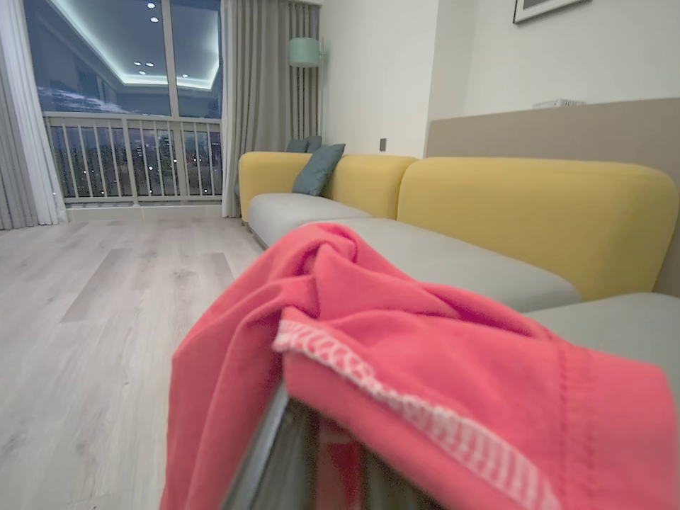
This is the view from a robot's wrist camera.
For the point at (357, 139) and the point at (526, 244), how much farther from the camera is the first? Around 2.00 meters
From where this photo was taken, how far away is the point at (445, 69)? Around 2.32 meters
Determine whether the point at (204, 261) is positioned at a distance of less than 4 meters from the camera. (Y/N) Y
